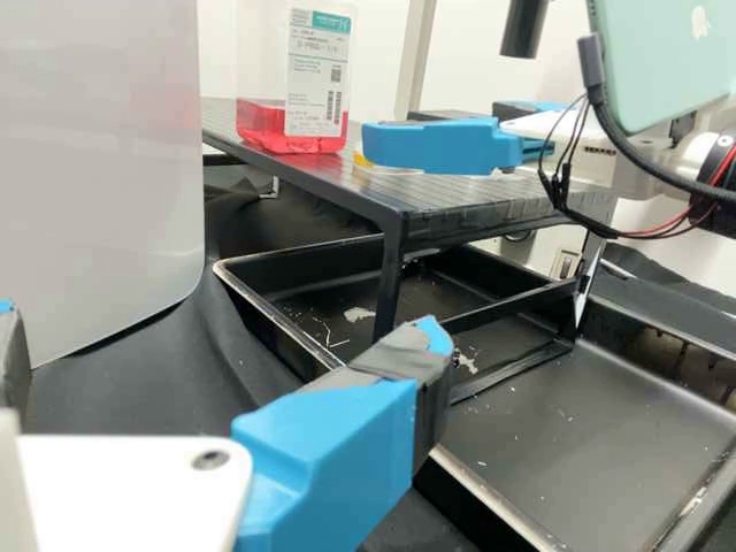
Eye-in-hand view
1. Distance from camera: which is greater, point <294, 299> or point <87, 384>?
point <294, 299>
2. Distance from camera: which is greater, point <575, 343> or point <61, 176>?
point <575, 343>
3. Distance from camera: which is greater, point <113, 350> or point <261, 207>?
point <261, 207>
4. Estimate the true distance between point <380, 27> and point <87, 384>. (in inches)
38.5
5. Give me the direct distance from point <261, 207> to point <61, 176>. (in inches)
19.7
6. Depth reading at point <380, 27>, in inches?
43.2
